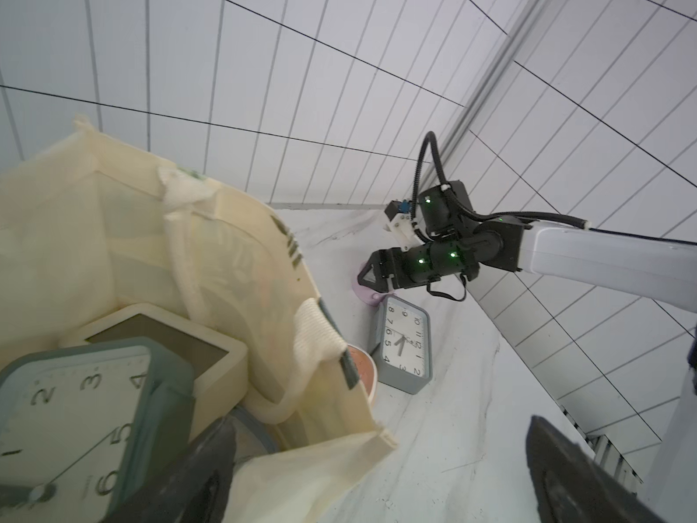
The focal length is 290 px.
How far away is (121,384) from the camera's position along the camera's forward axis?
191 millimetres

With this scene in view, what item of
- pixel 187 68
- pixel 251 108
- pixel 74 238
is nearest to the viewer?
pixel 74 238

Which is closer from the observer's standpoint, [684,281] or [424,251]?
[684,281]

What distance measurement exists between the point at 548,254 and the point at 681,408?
7.74 inches

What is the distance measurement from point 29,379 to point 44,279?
0.192 ft

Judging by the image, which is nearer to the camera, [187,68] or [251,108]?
[187,68]

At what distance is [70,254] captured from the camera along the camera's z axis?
221 millimetres

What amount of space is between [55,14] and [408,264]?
0.50 metres

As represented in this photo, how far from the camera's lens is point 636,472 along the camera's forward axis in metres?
0.55

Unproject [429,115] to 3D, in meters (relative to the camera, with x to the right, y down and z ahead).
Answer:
(0.204, -0.340, 0.721)

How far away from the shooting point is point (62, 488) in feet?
0.54

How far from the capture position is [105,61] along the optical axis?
15.45 inches

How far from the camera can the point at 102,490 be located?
16.0 centimetres

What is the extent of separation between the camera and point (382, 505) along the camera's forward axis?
353mm

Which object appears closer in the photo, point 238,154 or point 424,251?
point 424,251

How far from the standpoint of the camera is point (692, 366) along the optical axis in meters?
0.28

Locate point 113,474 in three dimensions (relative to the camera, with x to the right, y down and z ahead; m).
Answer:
(-0.121, 0.104, 0.164)

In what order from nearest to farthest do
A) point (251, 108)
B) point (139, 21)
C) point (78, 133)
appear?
point (78, 133) → point (139, 21) → point (251, 108)

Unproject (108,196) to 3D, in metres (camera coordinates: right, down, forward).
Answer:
(-0.165, -0.042, 0.220)

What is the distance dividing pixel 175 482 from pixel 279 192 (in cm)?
63.4

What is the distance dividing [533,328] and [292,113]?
27.61 inches

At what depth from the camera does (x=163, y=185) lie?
0.702ft

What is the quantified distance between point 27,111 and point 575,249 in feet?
2.17
